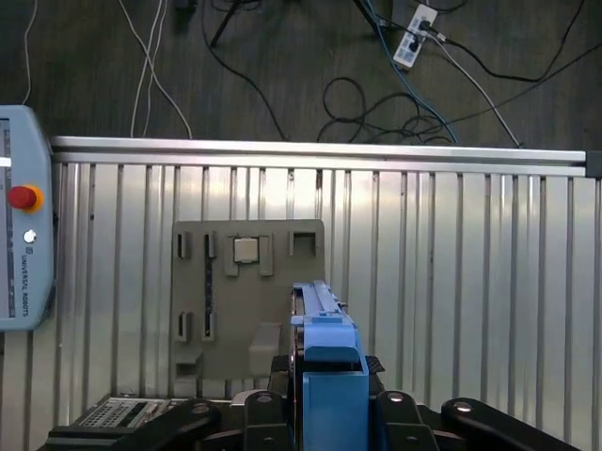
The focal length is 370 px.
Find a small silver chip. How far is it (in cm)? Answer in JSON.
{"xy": [245, 248], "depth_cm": 50.7}
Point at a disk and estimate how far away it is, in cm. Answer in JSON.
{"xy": [324, 343], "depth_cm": 12.4}
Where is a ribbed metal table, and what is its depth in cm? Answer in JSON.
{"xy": [470, 283], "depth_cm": 52.7}
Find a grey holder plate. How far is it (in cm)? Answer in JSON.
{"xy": [193, 283], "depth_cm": 51.4}
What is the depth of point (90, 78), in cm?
137.9
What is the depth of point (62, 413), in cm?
51.7
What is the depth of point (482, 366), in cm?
52.4
